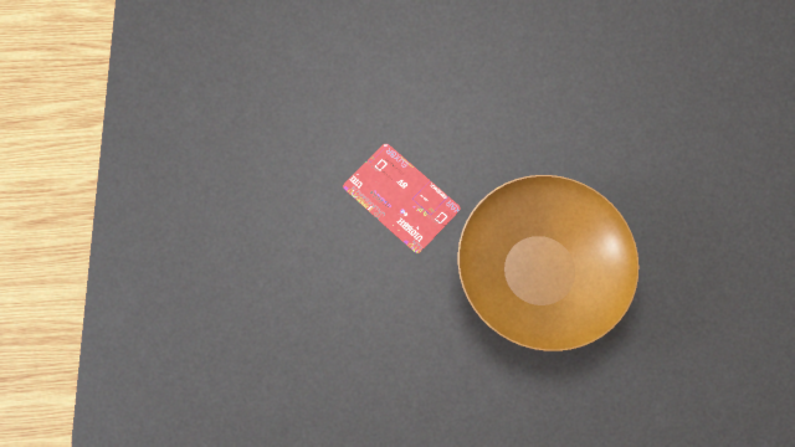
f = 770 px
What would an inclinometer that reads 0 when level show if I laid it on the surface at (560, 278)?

~0 degrees

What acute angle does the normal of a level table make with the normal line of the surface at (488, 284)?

~34 degrees

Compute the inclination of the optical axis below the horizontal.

~74 degrees

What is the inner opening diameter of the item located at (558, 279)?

~13.6 cm

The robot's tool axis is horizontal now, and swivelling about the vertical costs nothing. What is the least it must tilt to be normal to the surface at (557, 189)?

~39 degrees

